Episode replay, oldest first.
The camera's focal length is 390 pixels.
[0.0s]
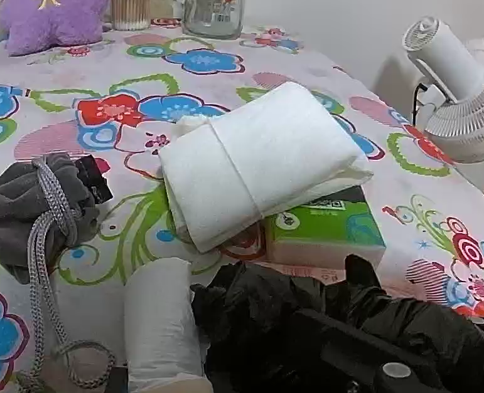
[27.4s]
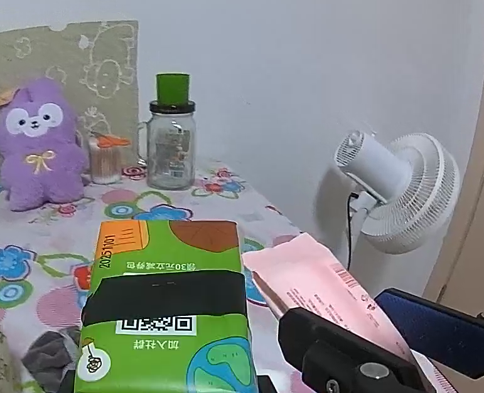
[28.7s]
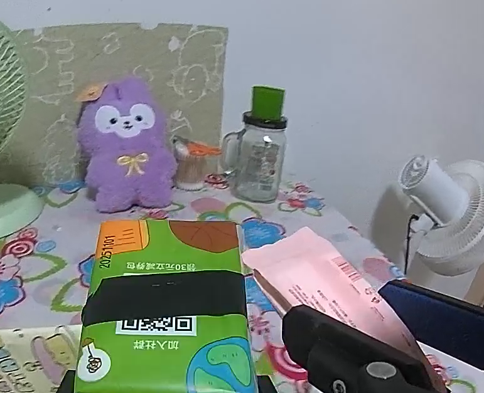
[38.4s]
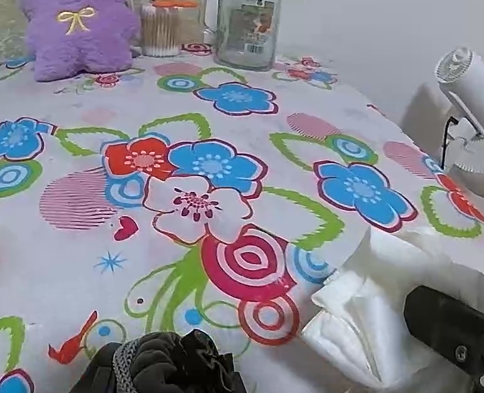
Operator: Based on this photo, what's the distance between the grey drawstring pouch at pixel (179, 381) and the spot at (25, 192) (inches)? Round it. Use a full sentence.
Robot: As the crow flies, the grey drawstring pouch at pixel (179, 381) to the spot at (25, 192) is 8 in.
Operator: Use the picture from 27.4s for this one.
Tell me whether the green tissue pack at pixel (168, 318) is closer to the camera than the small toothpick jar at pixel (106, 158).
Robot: Yes.
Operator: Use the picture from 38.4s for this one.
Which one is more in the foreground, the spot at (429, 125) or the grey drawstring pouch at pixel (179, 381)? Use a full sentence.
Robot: Of the spot at (429, 125) and the grey drawstring pouch at pixel (179, 381), nearest the camera position is the grey drawstring pouch at pixel (179, 381).
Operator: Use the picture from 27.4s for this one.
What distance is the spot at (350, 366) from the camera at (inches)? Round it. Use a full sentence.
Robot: The estimated depth of the spot at (350, 366) from the camera is 4 in.
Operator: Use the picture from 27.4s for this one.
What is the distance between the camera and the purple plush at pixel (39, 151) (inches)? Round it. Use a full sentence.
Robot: The distance between the lens and the purple plush at pixel (39, 151) is 21 in.
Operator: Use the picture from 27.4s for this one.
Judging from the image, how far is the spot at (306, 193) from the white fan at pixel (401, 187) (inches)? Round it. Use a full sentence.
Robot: From the spot at (306, 193) to the white fan at pixel (401, 187) it is 10 in.
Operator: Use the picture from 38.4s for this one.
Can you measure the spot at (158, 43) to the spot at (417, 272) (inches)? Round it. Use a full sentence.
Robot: The Euclidean distance from the spot at (158, 43) to the spot at (417, 272) measures 18 in.
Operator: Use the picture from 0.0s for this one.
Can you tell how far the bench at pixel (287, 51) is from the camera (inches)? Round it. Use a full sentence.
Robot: The bench at pixel (287, 51) appears at a camera distance of 19 in.
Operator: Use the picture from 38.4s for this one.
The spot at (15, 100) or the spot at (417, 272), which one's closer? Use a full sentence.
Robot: Checking the spot at (417, 272) against the spot at (15, 100), the one with less depth is the spot at (417, 272).
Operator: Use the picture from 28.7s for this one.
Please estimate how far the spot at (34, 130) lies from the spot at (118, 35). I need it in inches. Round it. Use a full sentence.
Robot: A string stretched from the spot at (34, 130) to the spot at (118, 35) would measure 9 in.
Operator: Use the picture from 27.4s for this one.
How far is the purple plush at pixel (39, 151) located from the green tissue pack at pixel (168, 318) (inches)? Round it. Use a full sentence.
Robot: As the crow flies, the purple plush at pixel (39, 151) to the green tissue pack at pixel (168, 318) is 20 in.
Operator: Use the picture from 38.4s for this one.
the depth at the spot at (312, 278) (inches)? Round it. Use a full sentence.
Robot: The z-distance from the camera to the spot at (312, 278) is 8 in.
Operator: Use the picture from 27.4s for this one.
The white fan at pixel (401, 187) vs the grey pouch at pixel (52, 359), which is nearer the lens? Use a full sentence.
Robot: Checking the white fan at pixel (401, 187) against the grey pouch at pixel (52, 359), the one with less depth is the grey pouch.
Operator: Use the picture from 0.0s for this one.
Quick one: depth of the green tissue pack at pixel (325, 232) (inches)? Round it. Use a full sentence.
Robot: The camera depth at the green tissue pack at pixel (325, 232) is 7 in.
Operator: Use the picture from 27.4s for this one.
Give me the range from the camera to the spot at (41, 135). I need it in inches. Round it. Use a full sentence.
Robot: The distance from the camera to the spot at (41, 135) is 21 in.
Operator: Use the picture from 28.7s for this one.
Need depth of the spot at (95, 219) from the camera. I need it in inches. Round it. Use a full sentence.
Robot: The camera's distance to the spot at (95, 219) comes out to 21 in.
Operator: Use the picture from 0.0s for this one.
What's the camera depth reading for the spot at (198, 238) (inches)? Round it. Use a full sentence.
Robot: Measured from the camera, the spot at (198, 238) is 7 in away.
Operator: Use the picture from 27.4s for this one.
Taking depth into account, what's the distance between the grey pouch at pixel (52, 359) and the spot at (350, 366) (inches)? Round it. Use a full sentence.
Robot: Between the grey pouch at pixel (52, 359) and the spot at (350, 366), the distance is 9 in.
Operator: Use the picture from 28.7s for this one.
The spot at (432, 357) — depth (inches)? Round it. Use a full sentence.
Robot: As far as I can tell, the spot at (432, 357) is 14 in from the camera.
